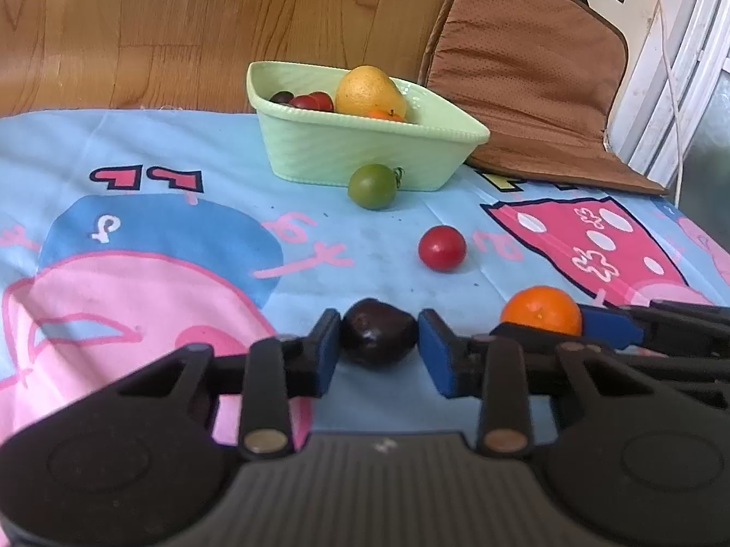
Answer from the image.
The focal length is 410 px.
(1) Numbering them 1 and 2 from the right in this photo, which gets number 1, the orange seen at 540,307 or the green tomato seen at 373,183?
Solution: The orange.
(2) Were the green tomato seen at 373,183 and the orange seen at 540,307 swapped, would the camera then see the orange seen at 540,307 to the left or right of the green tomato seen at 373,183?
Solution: Left.
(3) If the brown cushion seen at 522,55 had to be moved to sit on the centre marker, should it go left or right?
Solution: Left.
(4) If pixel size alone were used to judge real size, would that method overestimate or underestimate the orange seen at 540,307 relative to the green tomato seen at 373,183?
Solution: Overestimate.
